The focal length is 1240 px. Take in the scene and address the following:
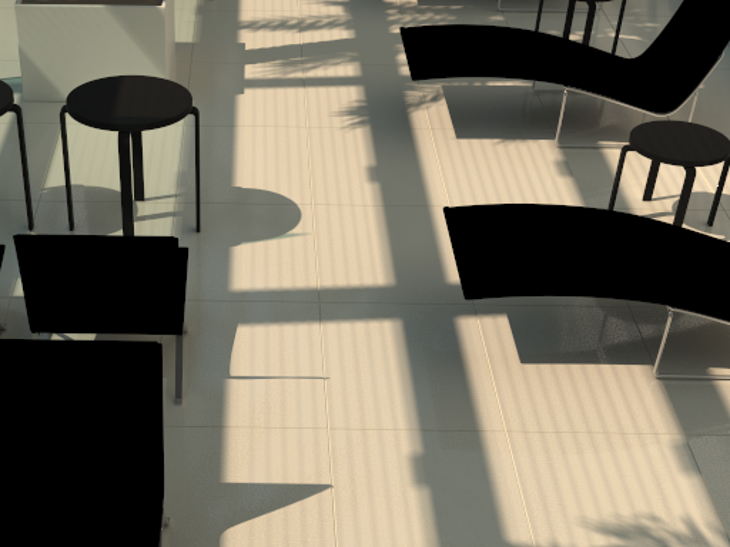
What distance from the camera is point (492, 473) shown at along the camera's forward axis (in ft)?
18.2

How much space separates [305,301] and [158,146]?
212cm

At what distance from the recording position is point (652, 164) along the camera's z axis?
789cm

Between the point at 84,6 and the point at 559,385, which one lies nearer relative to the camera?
the point at 559,385

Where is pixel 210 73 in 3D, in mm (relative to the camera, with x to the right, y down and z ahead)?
(-1135, -1423, 9451)

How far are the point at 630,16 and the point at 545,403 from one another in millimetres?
5652

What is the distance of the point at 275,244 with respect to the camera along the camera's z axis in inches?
286

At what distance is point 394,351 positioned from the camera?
251 inches

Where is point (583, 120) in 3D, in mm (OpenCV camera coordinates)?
(1458, -989, 9041)

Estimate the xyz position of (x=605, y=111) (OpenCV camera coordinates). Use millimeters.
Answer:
(1623, -1058, 9189)

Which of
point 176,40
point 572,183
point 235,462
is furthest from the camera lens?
point 176,40

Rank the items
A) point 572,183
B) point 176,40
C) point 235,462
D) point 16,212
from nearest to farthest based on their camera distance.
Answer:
point 235,462 → point 16,212 → point 572,183 → point 176,40

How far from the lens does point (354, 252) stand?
724 centimetres

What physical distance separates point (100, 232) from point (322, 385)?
1951 mm

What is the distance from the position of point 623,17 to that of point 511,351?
5.19m

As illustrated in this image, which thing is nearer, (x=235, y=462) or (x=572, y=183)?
(x=235, y=462)

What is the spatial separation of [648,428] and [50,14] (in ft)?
16.2

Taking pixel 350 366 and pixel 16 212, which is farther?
pixel 16 212

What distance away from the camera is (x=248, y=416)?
5.79m

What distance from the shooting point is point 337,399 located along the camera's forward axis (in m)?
5.97

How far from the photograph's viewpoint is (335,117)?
29.1 ft

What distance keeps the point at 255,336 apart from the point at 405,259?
3.86 ft

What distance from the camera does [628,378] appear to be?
6.29 meters
